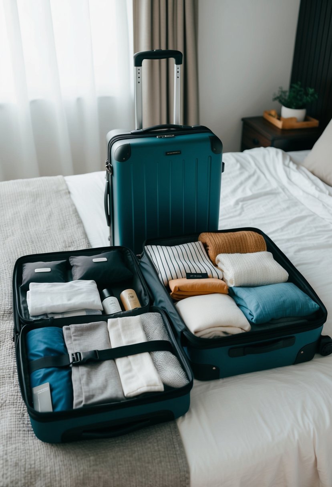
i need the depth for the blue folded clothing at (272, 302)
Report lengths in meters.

Looks like 1.963 meters.

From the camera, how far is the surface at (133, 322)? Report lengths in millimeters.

Estimated at 1911 millimeters.

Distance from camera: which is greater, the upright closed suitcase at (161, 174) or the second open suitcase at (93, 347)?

That's the upright closed suitcase.

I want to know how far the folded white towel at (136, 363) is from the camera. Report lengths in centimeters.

Depth: 178.5 centimeters.

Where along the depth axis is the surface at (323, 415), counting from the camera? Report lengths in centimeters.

Its depth is about 182.3 centimeters.

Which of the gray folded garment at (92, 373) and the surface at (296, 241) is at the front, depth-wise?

The gray folded garment at (92, 373) sits closer.

